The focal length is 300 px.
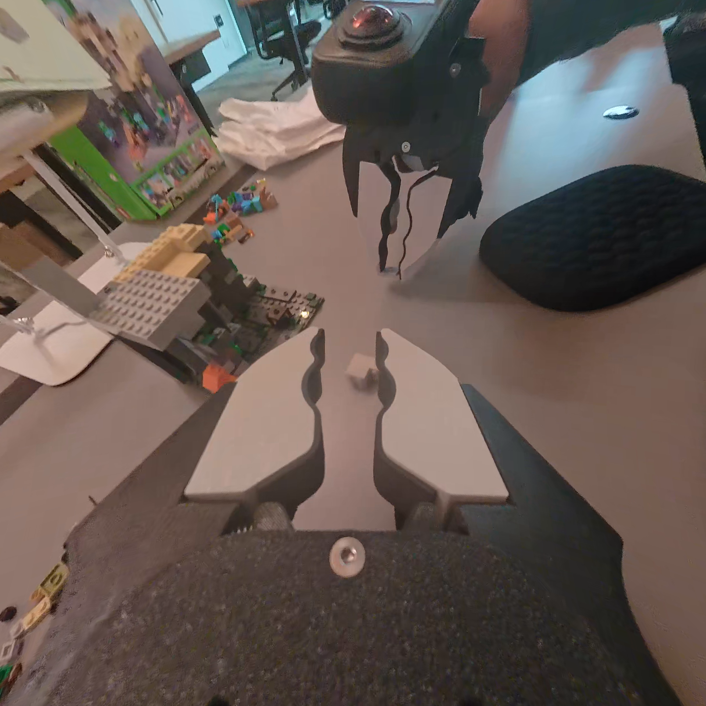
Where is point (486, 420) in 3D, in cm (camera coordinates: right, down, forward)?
(3.7, 1.9, 8.1)

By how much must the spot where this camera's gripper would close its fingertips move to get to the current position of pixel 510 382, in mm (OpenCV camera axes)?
(112, 30, 63)

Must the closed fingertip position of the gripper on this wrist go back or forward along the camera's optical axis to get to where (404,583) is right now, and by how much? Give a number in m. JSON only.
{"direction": "back", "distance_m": 0.098}

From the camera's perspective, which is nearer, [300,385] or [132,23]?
[300,385]

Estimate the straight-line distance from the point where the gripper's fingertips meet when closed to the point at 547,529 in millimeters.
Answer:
104

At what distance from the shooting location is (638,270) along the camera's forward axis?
0.214 meters

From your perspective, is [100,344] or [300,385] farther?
[100,344]

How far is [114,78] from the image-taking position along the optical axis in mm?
404

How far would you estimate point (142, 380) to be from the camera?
0.942 ft

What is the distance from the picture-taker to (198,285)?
7.43 inches

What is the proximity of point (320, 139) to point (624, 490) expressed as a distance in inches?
23.20

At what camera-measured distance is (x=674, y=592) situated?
13.5cm

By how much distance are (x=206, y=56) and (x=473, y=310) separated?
6.266m

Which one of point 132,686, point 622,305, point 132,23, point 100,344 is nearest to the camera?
point 132,686

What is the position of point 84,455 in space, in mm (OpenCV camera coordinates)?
(-228, 87, 251)

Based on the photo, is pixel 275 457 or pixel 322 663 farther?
pixel 275 457

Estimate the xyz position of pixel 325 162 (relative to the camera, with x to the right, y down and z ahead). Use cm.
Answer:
(-4.3, -30.2, 47.0)

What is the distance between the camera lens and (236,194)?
0.438m

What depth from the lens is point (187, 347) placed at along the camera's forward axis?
0.222 metres

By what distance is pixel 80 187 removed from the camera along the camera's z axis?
1.169m

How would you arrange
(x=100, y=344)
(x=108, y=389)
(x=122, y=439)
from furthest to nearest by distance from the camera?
(x=100, y=344)
(x=108, y=389)
(x=122, y=439)

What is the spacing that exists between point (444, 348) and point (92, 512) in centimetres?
28.8

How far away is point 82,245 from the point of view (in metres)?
2.156

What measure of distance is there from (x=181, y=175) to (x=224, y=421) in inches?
22.84

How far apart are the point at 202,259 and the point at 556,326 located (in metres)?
0.270

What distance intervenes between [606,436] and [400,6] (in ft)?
0.755

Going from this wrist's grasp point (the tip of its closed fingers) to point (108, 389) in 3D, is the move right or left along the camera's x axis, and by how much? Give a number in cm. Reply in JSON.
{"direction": "left", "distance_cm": 23.8}
